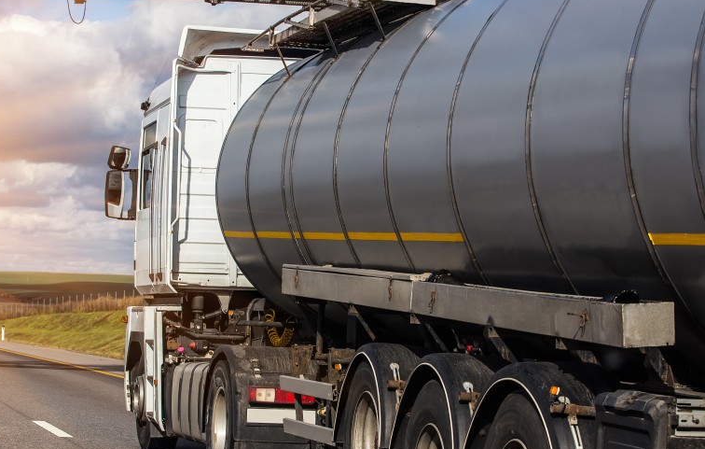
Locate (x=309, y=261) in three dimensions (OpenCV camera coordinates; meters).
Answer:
(-0.34, 0.29, 10.01)

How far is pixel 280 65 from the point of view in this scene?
44.0 feet

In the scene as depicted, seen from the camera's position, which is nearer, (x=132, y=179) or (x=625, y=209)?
(x=625, y=209)

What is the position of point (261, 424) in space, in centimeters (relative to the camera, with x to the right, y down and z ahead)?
(-75, 165, 1055)

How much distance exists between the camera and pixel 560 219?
634cm

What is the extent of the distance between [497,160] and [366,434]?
282 cm

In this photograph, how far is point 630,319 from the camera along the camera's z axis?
222 inches

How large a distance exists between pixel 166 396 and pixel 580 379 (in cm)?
781

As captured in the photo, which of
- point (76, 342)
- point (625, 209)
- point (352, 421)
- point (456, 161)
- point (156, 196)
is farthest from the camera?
point (76, 342)

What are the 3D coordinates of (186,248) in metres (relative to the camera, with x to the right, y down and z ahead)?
(-1.72, 0.25, 13.22)

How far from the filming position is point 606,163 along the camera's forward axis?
19.3 ft

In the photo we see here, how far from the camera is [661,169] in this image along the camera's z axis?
18.2 ft

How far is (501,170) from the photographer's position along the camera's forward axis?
676 centimetres

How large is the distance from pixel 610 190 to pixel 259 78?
26.2 feet

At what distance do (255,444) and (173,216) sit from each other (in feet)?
11.5

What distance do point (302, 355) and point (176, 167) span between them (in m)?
3.18

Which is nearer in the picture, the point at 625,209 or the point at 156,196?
the point at 625,209

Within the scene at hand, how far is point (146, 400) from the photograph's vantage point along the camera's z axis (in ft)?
45.1

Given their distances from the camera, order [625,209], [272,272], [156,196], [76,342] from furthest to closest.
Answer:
[76,342]
[156,196]
[272,272]
[625,209]

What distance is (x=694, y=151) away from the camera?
5374 mm

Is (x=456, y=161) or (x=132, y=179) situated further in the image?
(x=132, y=179)

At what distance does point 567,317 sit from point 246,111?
6.17 metres

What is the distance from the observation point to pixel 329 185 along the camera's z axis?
9.13 metres
